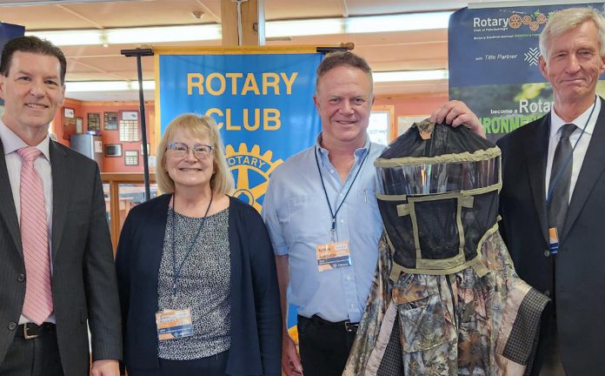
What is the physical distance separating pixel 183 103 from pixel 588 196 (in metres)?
2.46

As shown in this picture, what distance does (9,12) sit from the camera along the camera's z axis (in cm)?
492

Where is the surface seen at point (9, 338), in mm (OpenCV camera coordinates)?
(-914, 467, 1533)

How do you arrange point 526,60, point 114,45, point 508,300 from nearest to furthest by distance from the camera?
point 508,300
point 526,60
point 114,45

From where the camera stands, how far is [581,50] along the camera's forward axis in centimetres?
172

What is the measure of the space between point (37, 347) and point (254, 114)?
201cm

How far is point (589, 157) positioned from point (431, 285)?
2.27ft

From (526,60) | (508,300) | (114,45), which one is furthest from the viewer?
(114,45)

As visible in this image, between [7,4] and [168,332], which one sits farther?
[7,4]

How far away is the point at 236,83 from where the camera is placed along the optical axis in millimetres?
3252

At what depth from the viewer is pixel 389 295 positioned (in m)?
1.67

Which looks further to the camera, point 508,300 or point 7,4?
point 7,4

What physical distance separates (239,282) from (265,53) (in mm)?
1912

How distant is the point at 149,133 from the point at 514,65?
9.02 metres

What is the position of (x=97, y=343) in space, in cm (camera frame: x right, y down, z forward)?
(-73, 55, 175)

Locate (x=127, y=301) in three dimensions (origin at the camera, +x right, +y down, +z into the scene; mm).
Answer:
(-676, 438, 1898)

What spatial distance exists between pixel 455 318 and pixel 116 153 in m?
10.7

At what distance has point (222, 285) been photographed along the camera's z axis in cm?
179

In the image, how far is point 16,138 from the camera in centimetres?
166

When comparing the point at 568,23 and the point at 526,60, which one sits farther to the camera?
the point at 526,60

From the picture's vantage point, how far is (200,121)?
190 centimetres

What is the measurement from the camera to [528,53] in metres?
3.03

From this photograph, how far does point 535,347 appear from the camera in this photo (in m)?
1.53
